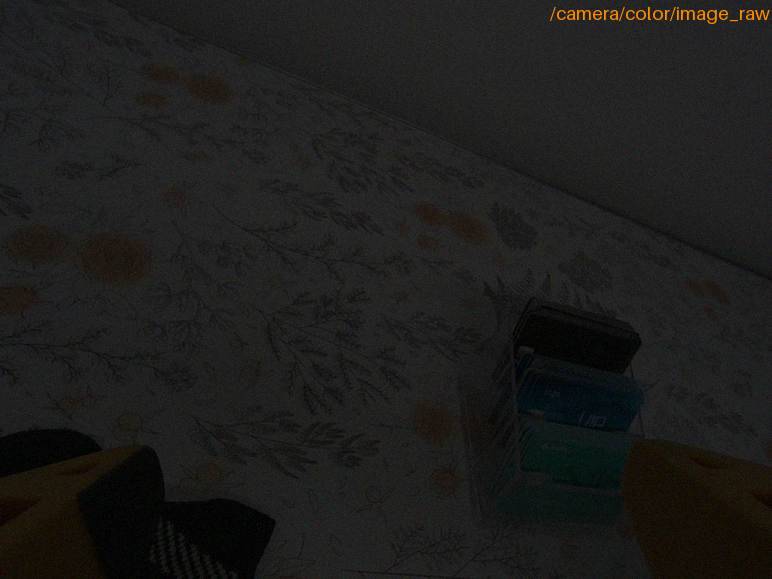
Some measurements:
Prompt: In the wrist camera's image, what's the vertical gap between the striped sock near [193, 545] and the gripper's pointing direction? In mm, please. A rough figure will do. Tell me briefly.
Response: Target offset 120 mm down.

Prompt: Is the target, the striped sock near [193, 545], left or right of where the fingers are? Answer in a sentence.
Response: I'm going with left.

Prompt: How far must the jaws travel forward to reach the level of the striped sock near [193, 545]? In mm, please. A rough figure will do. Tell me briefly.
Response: Close to 69 mm.

